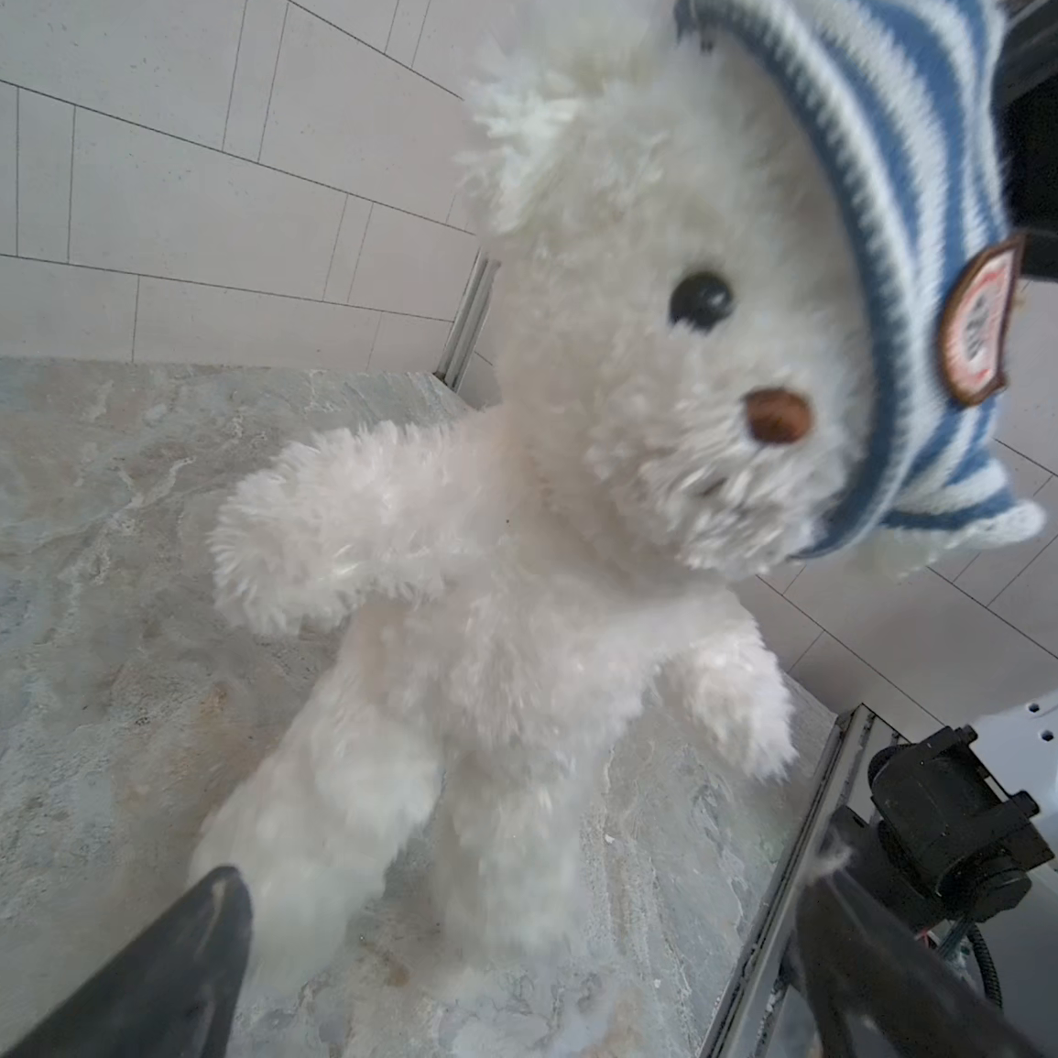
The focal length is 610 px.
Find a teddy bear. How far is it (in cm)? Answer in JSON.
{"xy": [736, 178], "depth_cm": 11.7}
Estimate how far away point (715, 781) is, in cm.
51.0
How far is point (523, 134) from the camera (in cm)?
13.3
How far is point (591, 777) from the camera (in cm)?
22.8
